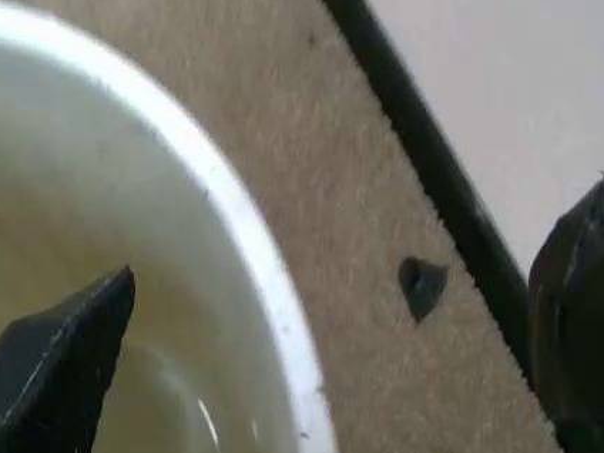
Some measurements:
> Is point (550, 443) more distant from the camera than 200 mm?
Yes.
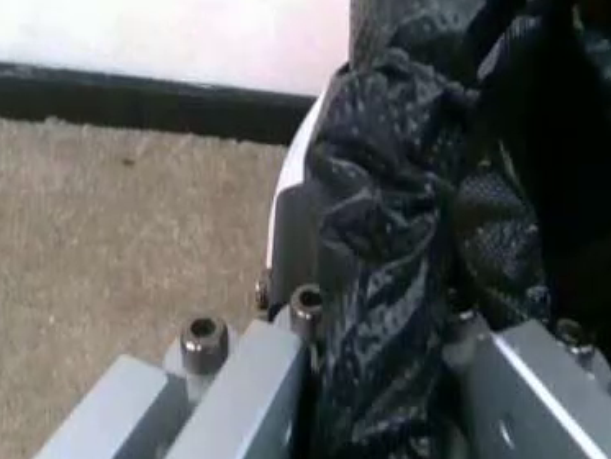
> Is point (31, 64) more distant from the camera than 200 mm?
Yes.
